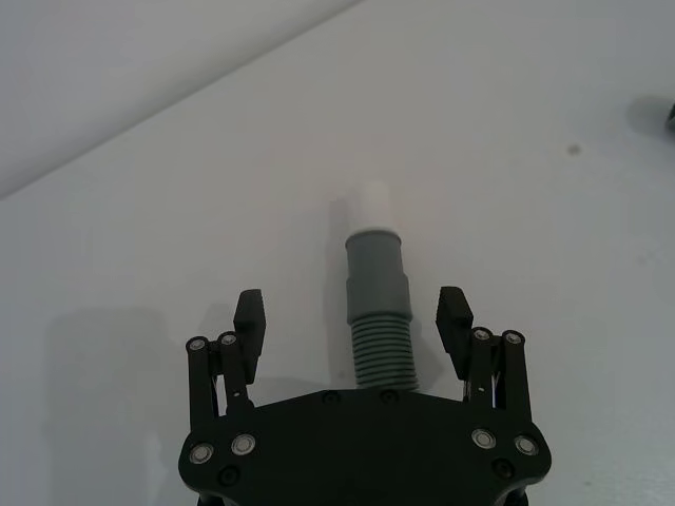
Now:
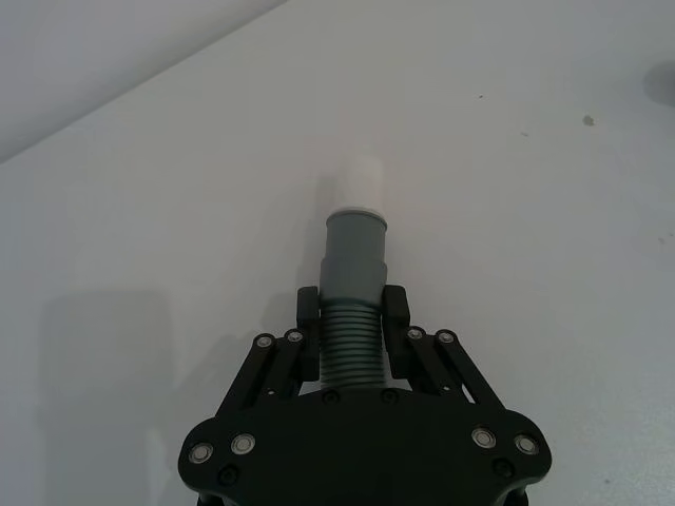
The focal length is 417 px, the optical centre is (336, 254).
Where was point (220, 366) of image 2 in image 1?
hidden
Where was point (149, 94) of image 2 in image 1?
[175, 127]
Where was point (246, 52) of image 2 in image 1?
[263, 91]
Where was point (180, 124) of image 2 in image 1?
[202, 155]
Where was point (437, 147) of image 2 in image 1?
[432, 179]
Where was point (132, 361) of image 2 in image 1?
[153, 366]
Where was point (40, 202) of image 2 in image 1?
[75, 222]
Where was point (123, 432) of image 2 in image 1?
[143, 431]
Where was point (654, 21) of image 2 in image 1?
[628, 72]
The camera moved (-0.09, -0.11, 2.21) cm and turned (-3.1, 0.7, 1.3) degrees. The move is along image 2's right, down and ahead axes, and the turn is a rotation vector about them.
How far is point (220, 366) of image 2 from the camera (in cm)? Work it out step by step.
Same point in image 1: hidden, so can't triangulate
Estimated depth ≈ 18.8 cm
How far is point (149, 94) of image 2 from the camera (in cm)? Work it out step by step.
Same point in image 1: (175, 127)
Lens distortion: small
Without the rotation = (175, 127) rotated by (3.1, -0.7, -1.3) degrees = (163, 105)
Shift in x = 163 − 149 = 14 px
Pixels from centre = 163 − 336 = -173 px
Depth = (focal length × move right − pixels from centre × move ahead) ÷ shift = (417 × (-0.09) − (-173) × 2.21) ÷ 14 = (-37.53 − (-382.33)) ÷ 14 = 344.8 ÷ 14 = 24.6 cm
